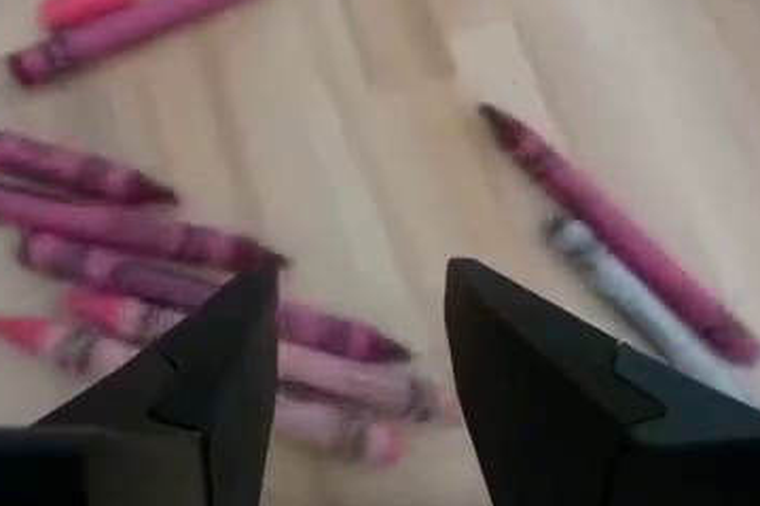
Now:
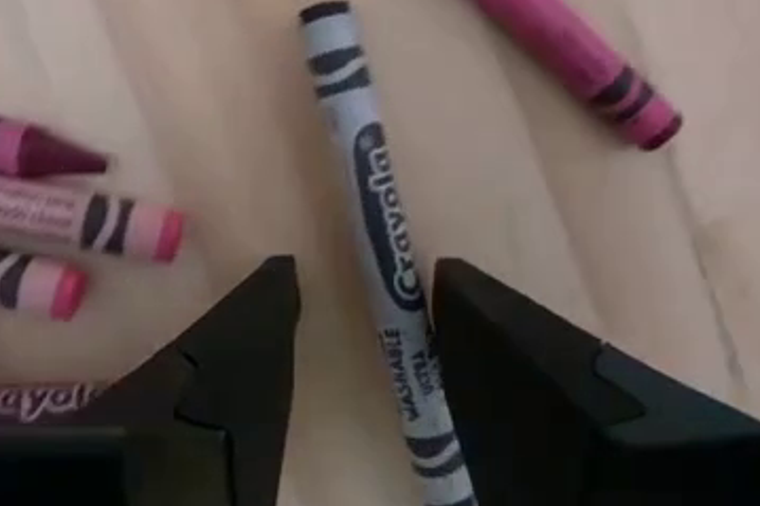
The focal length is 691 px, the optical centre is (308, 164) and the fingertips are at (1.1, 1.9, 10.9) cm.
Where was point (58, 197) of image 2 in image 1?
[390, 379]
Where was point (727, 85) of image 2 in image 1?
out of view
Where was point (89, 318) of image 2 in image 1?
[404, 464]
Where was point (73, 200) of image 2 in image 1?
[399, 381]
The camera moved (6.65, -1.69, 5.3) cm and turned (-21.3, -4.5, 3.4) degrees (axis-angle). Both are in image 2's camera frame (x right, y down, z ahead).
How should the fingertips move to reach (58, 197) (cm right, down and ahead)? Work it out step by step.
Same point in image 1: (390, 379)
Lens distortion: small
Without the rotation = (390, 379) rotated by (21.3, 4.5, -3.4) degrees = (446, 110)
Disparity in x = 446 - 58 = 388 px
Pixels from centre = 446 - 308 = 138 px
Depth = (focal length × move right - pixels from centre × move ahead) / disparity = (691 × 6.65 - 138 × 5.3) / 388 = (4595.15 - 731.4) / 388 = 3863.75 / 388 = 10.0 cm
Right of the camera = (x - centre x) × depth / focal length = (58 - 308) × 10.0 / 691 = -3.6 cm
Down from the camera = (y - centre y) × depth / focal length = (197 - 164) × 10.0 / 691 = 0.5 cm
From the fingertips = (right, down, depth) - fingertips = (-3.6, 0.5, 10.0) - (1.1, 1.9, 10.9) = (-4.7, -1.4, -0.9) cm
Between the fingers? maybe
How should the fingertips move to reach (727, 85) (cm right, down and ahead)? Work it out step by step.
Same point in image 1: out of view, so can't triangulate
Estimated depth ≈ 11.1 cm
Right of the camera = (x - centre x) × depth / focal length = (727 - 308) × 11.1 / 691 = 6.7 cm
Down from the camera = (y - centre y) × depth / focal length = (85 - 164) × 11.1 / 691 = -1.3 cm
From the fingertips = (right, down, depth) - fingertips = (6.7, -1.3, 11.1) - (1.1, 1.9, 10.9) = (5.6, -3.2, 0.2) cm
Between the fingers? no
